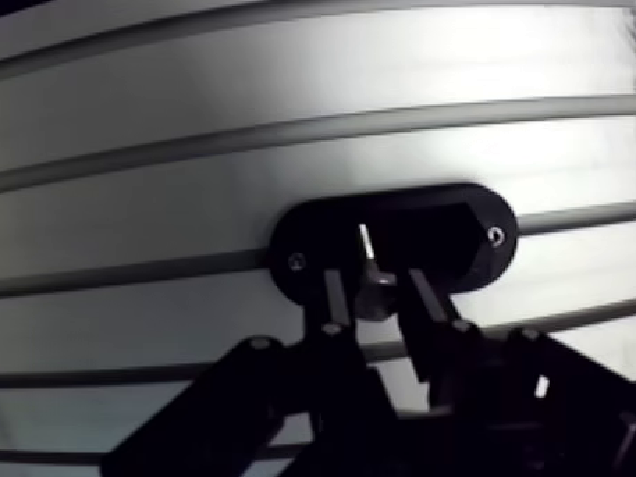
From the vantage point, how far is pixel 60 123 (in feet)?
0.663

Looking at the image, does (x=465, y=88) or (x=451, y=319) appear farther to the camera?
(x=465, y=88)

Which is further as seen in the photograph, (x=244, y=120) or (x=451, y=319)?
(x=244, y=120)

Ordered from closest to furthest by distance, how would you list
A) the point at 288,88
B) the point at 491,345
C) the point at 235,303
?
the point at 491,345
the point at 288,88
the point at 235,303

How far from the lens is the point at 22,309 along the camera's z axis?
0.732ft

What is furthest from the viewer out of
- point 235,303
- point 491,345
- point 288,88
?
point 235,303

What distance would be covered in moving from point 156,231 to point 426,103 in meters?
0.122

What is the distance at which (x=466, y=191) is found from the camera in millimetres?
209

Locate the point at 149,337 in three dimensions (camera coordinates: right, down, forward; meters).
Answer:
(-0.075, 0.044, 0.228)

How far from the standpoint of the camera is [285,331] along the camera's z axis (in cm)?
22.9

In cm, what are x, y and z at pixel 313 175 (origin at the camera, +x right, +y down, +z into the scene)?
(-0.2, -2.5, 21.3)

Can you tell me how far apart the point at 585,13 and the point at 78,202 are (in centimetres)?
23.6

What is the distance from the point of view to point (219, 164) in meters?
0.210

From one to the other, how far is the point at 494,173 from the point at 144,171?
14.5cm

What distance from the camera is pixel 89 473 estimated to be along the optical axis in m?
0.249

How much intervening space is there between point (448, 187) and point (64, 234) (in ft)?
0.538

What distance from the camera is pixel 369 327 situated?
0.231m

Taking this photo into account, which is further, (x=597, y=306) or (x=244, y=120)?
(x=597, y=306)

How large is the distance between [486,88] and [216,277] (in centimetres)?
13.8

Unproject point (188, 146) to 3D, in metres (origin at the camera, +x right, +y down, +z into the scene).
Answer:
(-0.053, -0.038, 0.213)

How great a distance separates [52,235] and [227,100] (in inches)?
3.85

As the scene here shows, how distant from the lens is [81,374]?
9.39 inches

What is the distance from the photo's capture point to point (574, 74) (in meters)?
0.205
